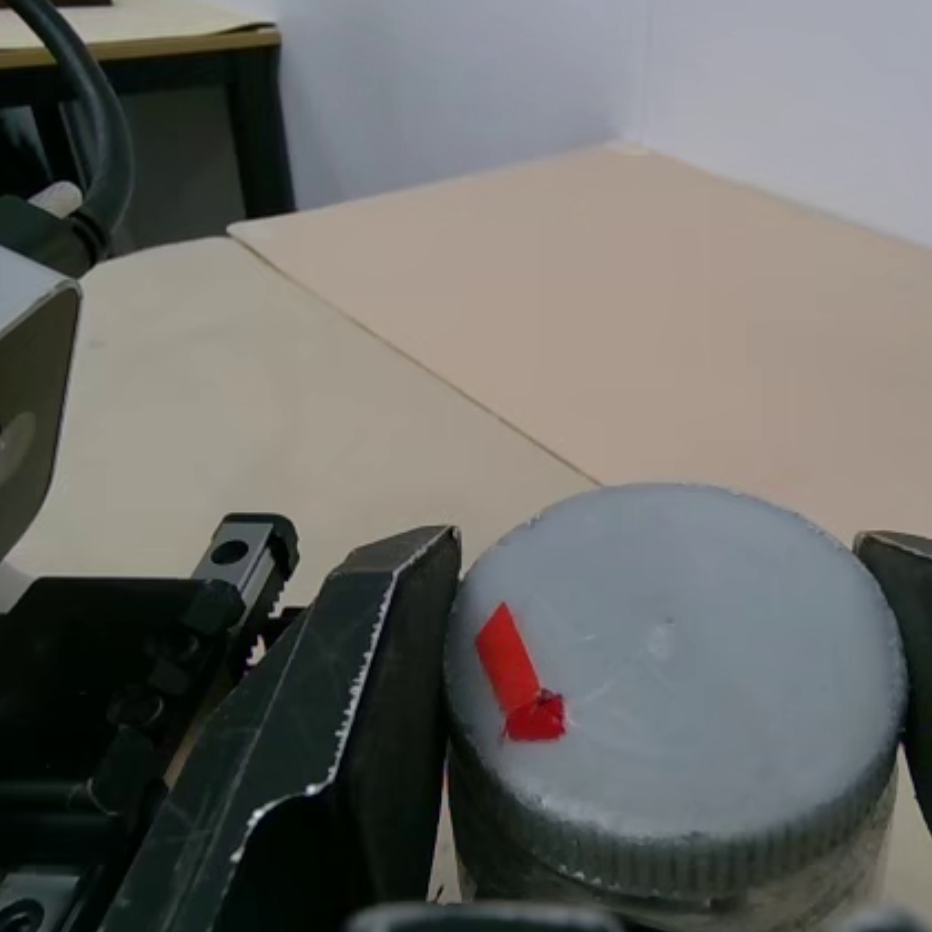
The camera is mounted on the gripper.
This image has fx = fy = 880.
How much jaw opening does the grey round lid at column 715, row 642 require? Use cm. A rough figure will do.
4 cm.
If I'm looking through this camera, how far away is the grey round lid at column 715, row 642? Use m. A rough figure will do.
0.09 m.
